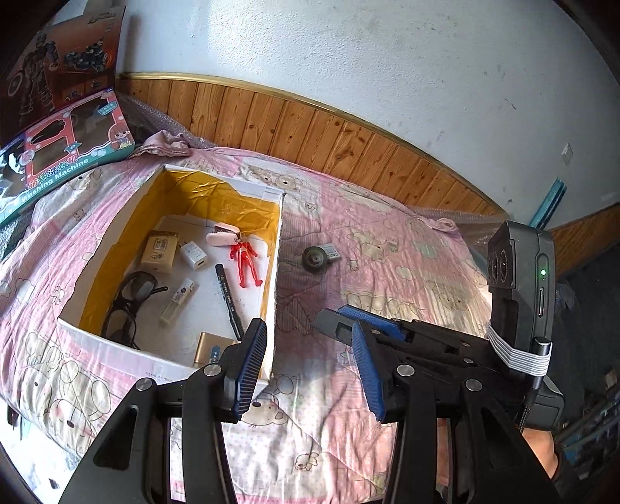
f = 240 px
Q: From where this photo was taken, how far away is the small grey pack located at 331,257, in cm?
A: 48.6 cm
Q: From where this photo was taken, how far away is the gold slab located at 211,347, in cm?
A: 25.2 cm
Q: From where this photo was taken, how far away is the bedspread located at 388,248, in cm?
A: 61.0 cm
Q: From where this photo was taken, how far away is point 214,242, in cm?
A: 40.6 cm
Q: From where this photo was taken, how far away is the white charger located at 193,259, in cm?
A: 35.5 cm
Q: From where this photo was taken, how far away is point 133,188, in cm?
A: 42.9 cm
